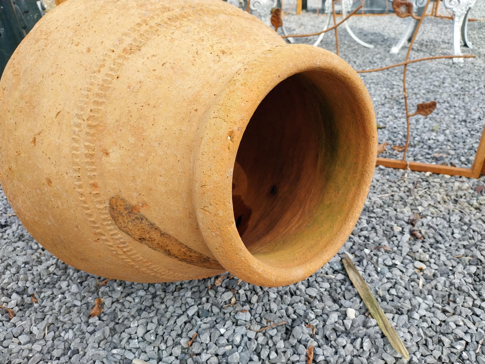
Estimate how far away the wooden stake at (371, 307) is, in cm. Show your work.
Opposite edges: (344, 256), (406, 359)
Physical span ≈ 20.9 cm
Apparent span = √((406 − 344)² + (359 − 256)²) = 120 px
Focal length ≈ 400 px
Distance = focal length × physical span ÷ apparent span = 400 × 20.9 ÷ 120 = 69.7 cm
